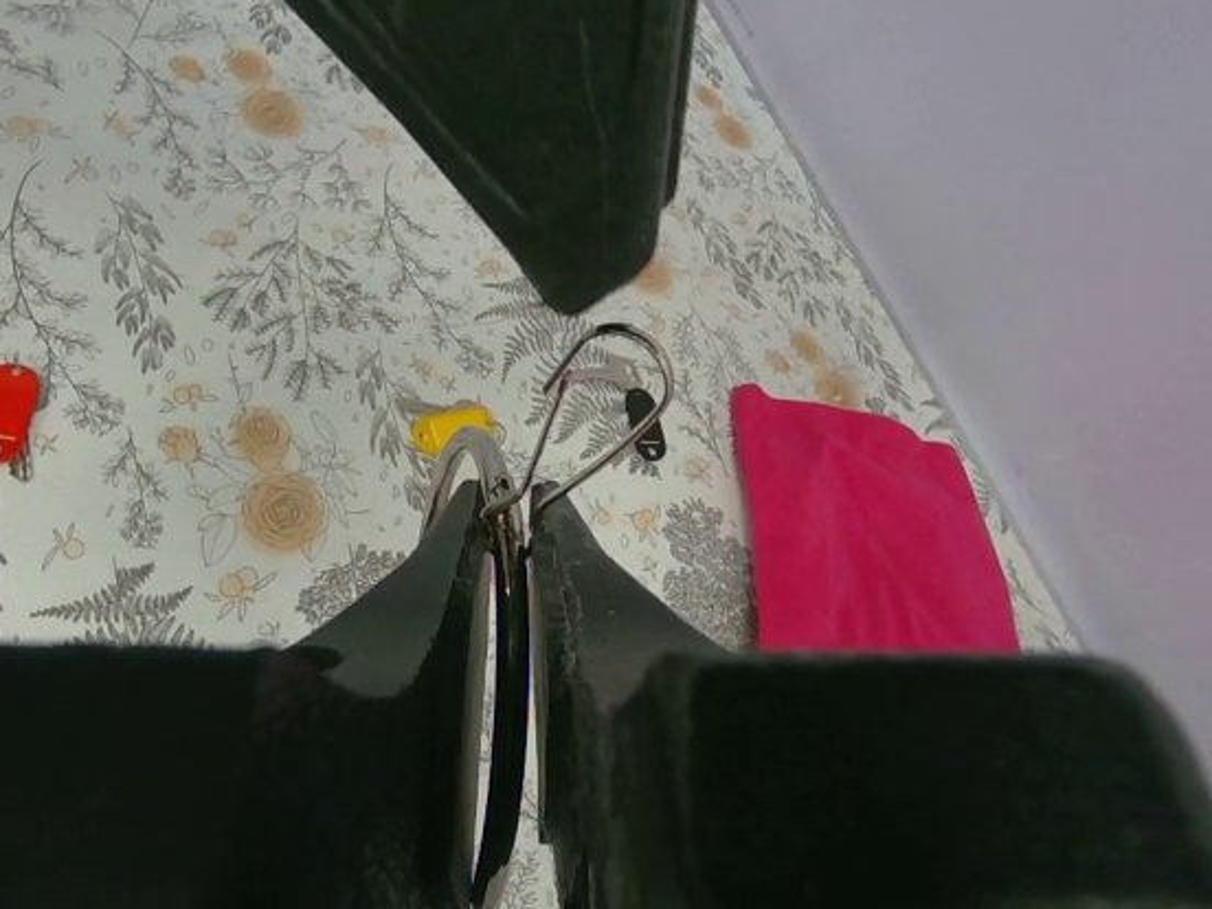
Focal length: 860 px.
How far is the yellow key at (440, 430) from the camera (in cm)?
49.1
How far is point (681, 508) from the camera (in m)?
0.51
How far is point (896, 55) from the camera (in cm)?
70.9
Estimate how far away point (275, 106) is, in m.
0.53
